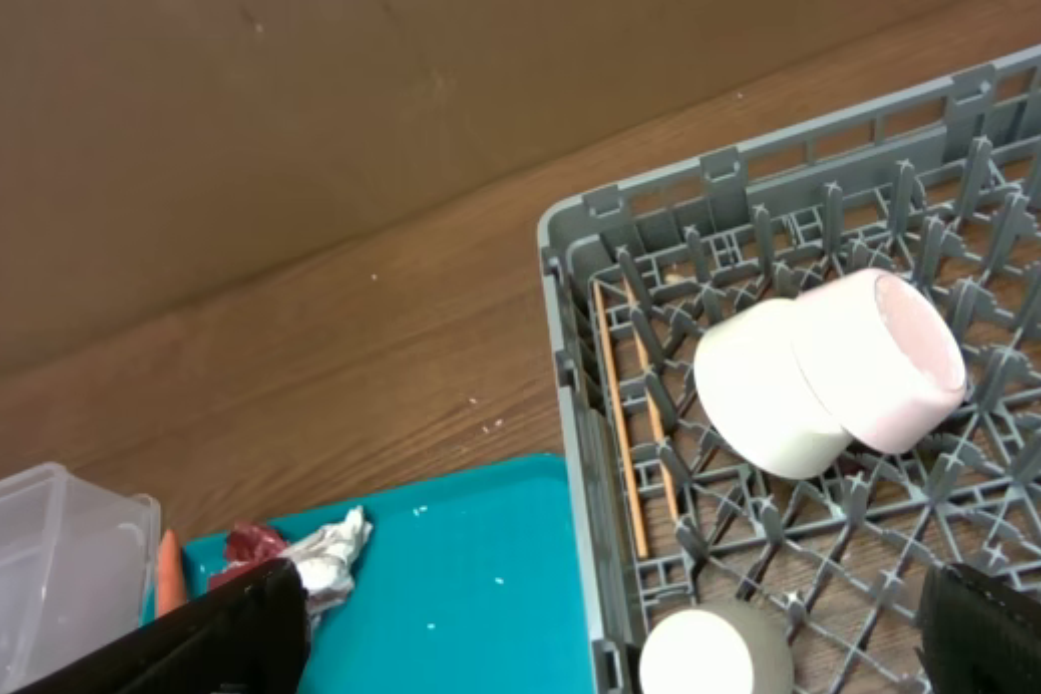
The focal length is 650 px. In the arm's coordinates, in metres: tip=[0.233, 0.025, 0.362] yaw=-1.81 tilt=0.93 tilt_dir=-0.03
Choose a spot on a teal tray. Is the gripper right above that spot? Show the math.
Teal tray: pixel (452, 642)
Going straight down, the gripper lands at: (754, 666)
Error right in the image: about -0.228 m
Error up in the image: about 0.020 m
Image right, in the arm's axes = (cos(yaw), sin(yaw)) = (cos(-1.81), sin(-1.81)) = (-0.237, -0.972)
Image up, in the arm's axes = (-sin(yaw), cos(yaw)) = (0.972, -0.237)
Move = error right * image right + error up * image up = -0.228 * (-0.237, -0.972) + 0.020 * (0.972, -0.237) = (0.073, 0.217) m
Target = tip + move = (0.233, 0.025) + (0.073, 0.217) = (0.306, 0.242) m
Distance to move = sqrt(0.073^2 + 0.217^2) = 0.229 m
Lined up (within 0.02 m)? 0.229 >= 0.02, so no
